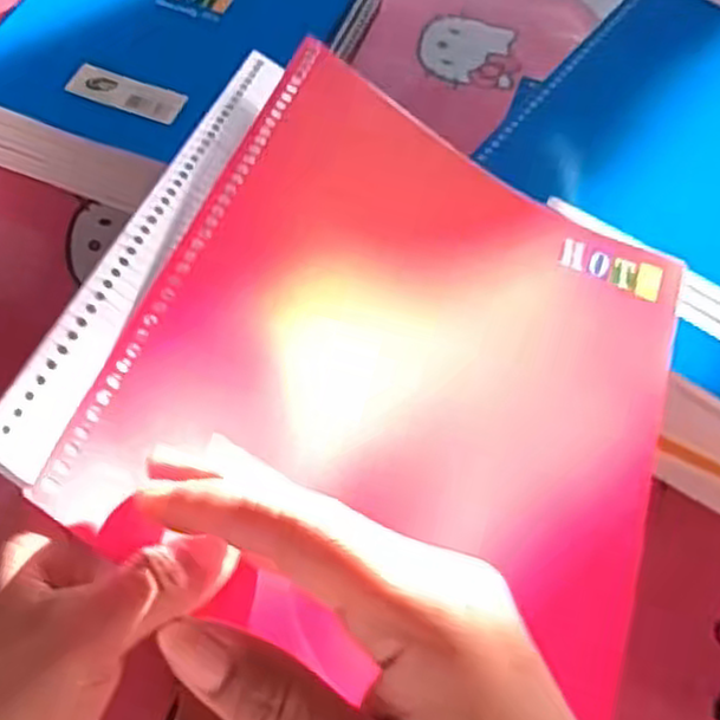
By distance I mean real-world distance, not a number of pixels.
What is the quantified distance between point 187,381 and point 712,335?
24.3 centimetres

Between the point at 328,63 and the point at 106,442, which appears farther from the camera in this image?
the point at 328,63

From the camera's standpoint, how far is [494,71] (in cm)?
66.3

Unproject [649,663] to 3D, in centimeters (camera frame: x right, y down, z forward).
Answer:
(12.9, 14.1, 44.7)

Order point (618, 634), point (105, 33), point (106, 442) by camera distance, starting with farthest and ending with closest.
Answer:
point (105, 33)
point (618, 634)
point (106, 442)

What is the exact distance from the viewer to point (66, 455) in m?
0.239

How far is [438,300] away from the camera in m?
0.362

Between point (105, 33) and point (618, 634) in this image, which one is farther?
point (105, 33)

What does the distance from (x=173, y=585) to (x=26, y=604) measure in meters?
0.040

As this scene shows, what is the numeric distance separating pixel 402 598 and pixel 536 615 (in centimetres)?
13.4

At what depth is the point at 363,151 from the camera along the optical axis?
0.374 metres

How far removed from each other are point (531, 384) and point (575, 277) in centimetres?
6.8

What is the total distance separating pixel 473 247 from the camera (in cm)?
38.7

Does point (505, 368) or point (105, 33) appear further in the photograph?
point (105, 33)

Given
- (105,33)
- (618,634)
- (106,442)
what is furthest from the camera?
(105,33)

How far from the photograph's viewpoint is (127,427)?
0.255 m

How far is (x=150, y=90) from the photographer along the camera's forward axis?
0.512 metres

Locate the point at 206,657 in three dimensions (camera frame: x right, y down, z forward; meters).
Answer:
(-0.035, 0.066, 0.192)

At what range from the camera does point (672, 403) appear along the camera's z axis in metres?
0.393

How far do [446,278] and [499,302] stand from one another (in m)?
0.025

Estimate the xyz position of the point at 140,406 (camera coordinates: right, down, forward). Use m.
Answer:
(-0.068, 0.014, 0.260)

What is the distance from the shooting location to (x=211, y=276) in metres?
0.293

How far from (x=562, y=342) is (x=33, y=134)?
1.159ft
